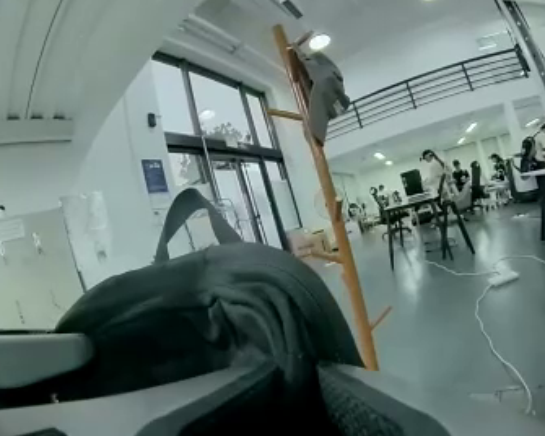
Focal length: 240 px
Question: Estimate the extra distance from the camera to the spot at pixel (262, 209) compared with the spot at pixel (497, 236). (in metres) Round it. Leave out the unit.
Answer: 2.8

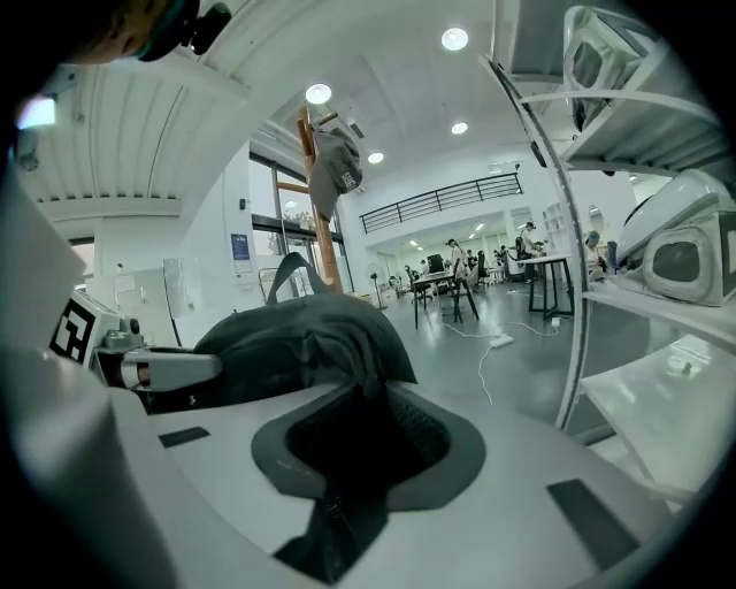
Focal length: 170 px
Question: Estimate the extra distance from the camera to the spot at pixel (460, 232) compared with the spot at pixel (300, 283). (in metres) Round it. Leave out the unit.
Answer: 1.4

